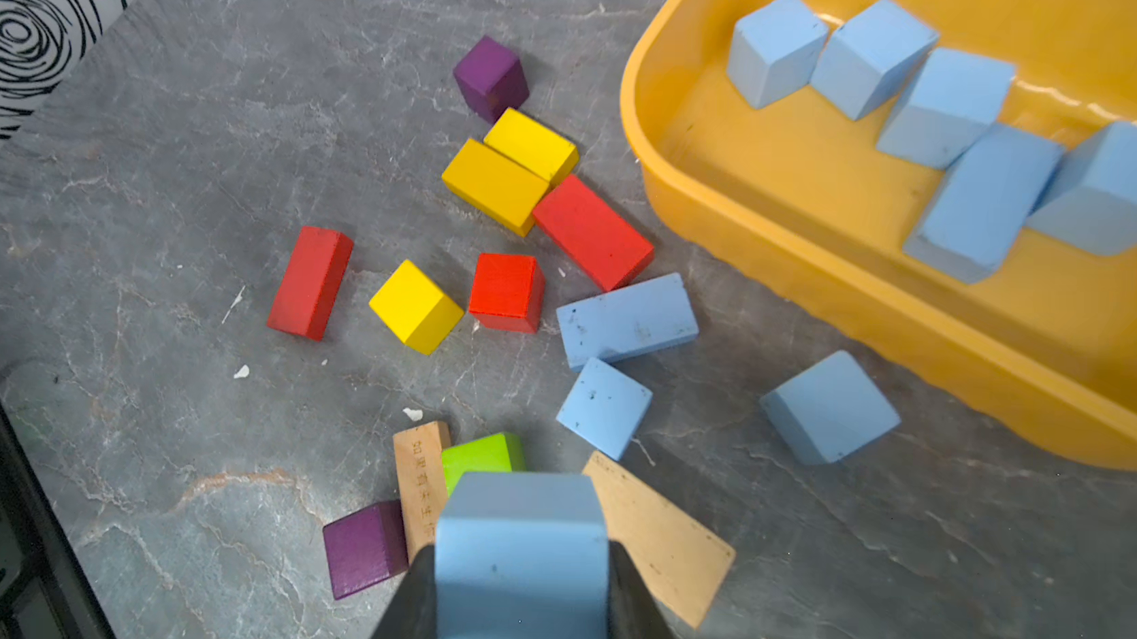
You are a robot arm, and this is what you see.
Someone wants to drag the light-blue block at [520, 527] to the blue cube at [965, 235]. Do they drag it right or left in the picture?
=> Right.
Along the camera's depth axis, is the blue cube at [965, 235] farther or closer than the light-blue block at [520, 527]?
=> Farther.
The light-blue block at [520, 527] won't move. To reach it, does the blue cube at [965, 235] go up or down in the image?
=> Down.
